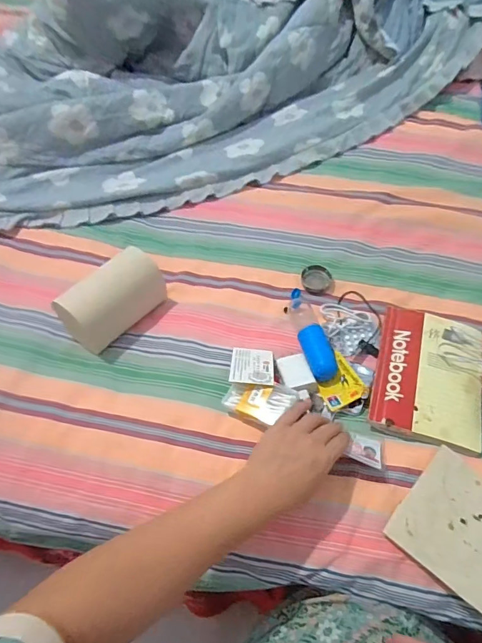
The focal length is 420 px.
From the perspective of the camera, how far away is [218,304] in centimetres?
62.2

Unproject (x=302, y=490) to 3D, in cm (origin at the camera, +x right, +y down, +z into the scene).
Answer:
(6.0, 16.5, 37.6)

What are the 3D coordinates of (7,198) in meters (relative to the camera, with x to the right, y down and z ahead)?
(-0.368, -0.183, 0.747)

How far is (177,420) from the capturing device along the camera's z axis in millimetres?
504

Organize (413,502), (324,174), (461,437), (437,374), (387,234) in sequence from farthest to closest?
1. (324,174)
2. (387,234)
3. (437,374)
4. (461,437)
5. (413,502)

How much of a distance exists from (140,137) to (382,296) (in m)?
0.51

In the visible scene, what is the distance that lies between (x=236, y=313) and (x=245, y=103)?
445mm

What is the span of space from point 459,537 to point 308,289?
15.26 inches

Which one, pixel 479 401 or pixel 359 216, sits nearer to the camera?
pixel 479 401

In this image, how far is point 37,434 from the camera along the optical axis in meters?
0.51

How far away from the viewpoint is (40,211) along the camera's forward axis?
74.3 centimetres

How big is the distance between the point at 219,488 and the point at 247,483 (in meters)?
0.03

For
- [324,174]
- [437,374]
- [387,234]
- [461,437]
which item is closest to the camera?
[461,437]

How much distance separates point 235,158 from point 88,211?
264mm

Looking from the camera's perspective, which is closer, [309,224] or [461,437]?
[461,437]

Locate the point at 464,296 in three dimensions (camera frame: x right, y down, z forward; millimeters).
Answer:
(338, -32, 622)

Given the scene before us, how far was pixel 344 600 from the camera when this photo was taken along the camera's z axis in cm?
40.5

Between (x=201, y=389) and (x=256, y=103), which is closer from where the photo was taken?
(x=201, y=389)

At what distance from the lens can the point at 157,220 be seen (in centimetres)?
75.9

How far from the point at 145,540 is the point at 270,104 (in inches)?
32.10

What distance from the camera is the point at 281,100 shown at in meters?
0.89

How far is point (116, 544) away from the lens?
1.057 feet

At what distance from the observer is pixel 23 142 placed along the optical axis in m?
0.77
